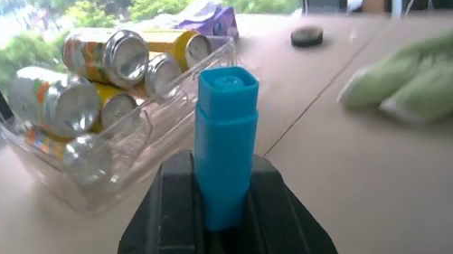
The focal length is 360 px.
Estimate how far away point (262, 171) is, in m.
0.079
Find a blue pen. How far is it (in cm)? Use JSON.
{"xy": [224, 140], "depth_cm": 6.6}
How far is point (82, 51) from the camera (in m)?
0.411
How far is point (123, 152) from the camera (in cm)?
37.8
